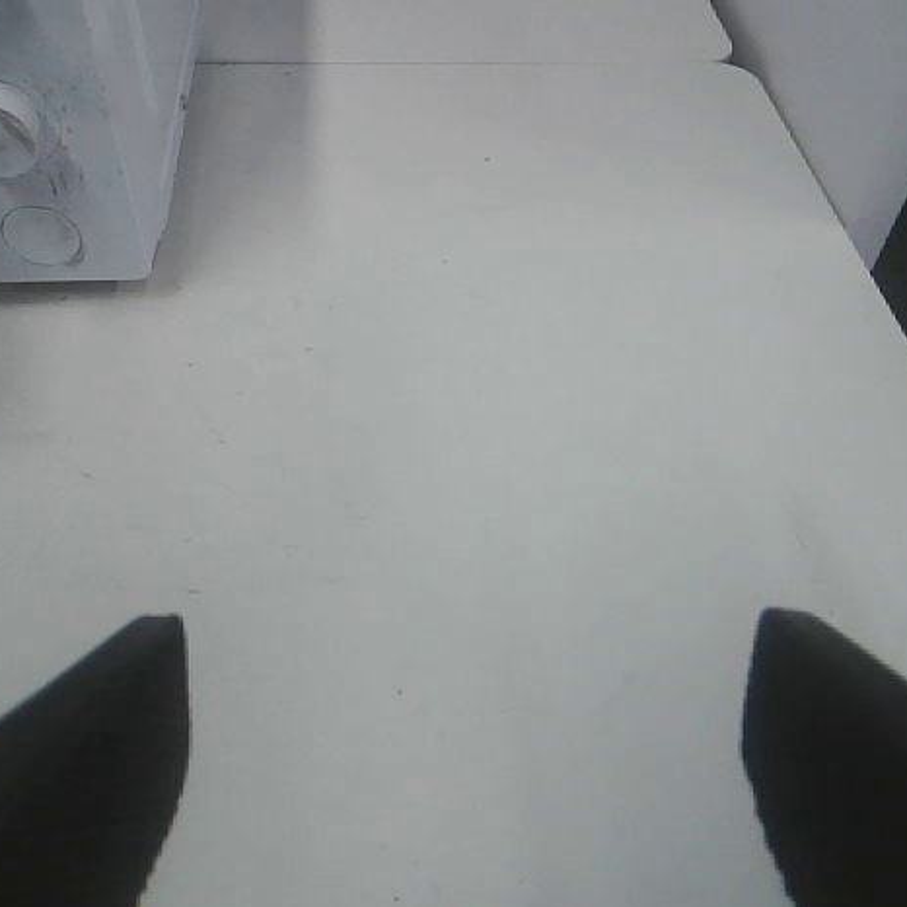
Operator: Where is the round button at x=43, y=234 left-right relative to the gripper fingers, and how far? (in centimetres)
Robot: left by 19.7
Operator: How far past the fingertips, in the pointing direction, is the round button at x=43, y=234? (in centimetres) Digits only.
Robot: 37.9
